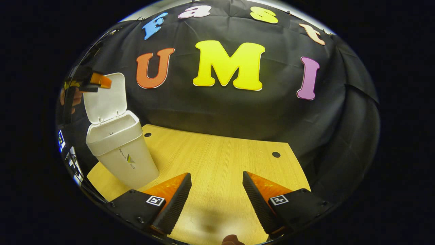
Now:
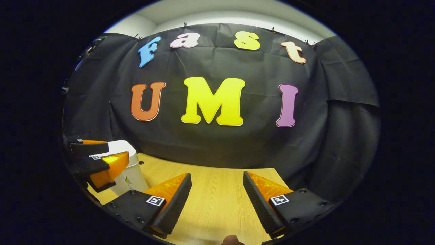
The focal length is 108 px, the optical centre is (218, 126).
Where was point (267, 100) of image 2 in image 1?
[288, 69]
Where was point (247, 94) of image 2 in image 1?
[267, 60]
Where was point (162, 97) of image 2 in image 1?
[170, 62]
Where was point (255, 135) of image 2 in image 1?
[273, 104]
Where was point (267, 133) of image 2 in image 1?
[286, 103]
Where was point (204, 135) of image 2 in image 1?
[218, 100]
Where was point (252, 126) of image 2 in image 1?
[272, 92]
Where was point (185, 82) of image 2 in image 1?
[197, 45]
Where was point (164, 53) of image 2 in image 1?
[172, 24]
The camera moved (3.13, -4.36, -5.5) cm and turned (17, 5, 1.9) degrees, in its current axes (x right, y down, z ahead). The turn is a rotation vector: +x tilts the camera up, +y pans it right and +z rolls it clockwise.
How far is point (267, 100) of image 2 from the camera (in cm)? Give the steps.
Match in image 1: (288, 69)
Lens distortion: too large to triangulate
Depth by eye ≈ 57.5 cm
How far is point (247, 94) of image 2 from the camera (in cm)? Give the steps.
Match in image 1: (267, 60)
Lens distortion: too large to triangulate
Depth by eye ≈ 57.7 cm
